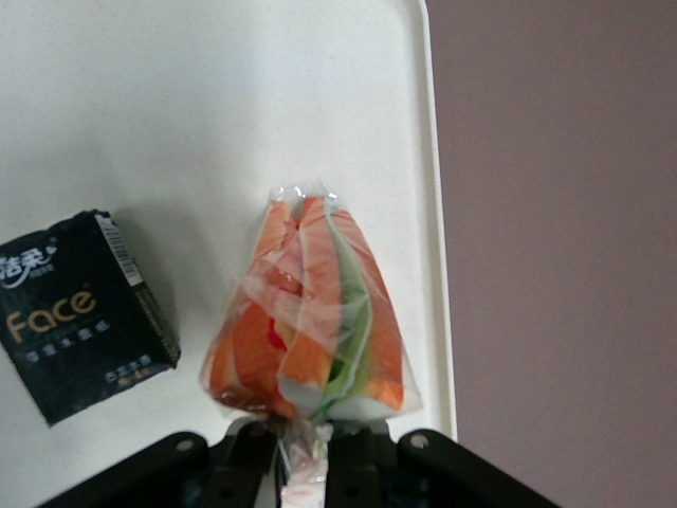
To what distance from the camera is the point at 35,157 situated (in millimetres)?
179

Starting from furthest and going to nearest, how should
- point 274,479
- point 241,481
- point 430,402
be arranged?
1. point 430,402
2. point 274,479
3. point 241,481

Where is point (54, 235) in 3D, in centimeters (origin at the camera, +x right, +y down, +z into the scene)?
(-11.3, -0.7, 15.7)

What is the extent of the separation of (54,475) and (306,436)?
153 millimetres

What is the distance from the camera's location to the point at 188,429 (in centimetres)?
20.0

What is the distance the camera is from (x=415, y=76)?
0.215 meters

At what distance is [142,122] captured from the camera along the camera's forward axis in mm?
188

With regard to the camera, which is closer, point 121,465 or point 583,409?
point 121,465

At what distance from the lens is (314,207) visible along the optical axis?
7.45 inches

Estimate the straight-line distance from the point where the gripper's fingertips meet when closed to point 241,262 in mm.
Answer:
79

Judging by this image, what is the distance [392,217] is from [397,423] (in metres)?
0.114

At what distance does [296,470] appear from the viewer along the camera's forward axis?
0.121 m

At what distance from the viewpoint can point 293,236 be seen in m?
0.162

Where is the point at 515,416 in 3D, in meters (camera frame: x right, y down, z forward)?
(0.104, 0.098, 0.244)

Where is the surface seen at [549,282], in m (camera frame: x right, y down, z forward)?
(0.124, 0.017, 0.244)

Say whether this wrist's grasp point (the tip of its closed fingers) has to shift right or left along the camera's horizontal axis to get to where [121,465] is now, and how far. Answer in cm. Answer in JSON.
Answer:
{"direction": "left", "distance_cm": 4.2}

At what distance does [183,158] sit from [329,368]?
13.5 cm

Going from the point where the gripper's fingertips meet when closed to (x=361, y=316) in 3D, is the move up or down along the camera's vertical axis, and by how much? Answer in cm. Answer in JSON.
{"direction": "up", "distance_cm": 3.5}

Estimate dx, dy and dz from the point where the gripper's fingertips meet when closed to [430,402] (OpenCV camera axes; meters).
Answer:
(0.059, 0.030, 0.074)

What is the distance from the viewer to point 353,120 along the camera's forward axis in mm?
210

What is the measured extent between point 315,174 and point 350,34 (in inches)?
2.92

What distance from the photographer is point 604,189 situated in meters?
0.250

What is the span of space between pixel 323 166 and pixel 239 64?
0.063m

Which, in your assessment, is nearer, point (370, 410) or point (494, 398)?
point (370, 410)

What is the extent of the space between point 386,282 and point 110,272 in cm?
13.0

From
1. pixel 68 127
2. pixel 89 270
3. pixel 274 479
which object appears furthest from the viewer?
pixel 68 127

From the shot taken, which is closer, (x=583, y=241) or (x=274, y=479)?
(x=274, y=479)
